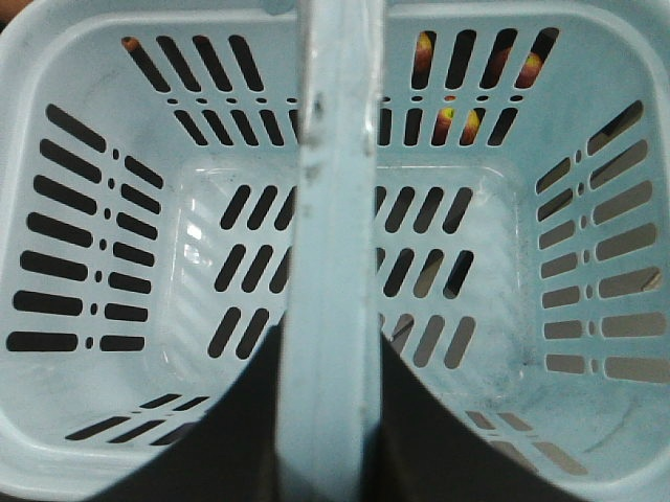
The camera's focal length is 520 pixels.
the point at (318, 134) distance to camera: 90 mm
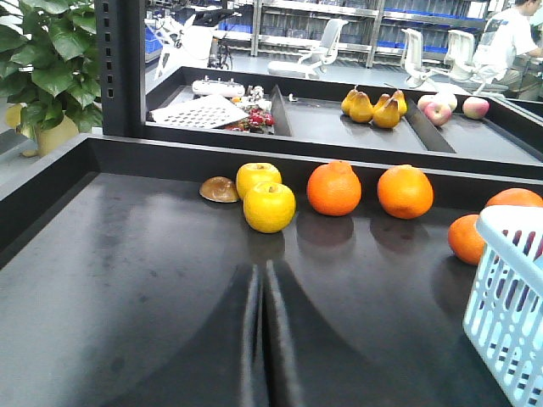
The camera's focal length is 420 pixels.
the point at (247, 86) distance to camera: 1515 mm
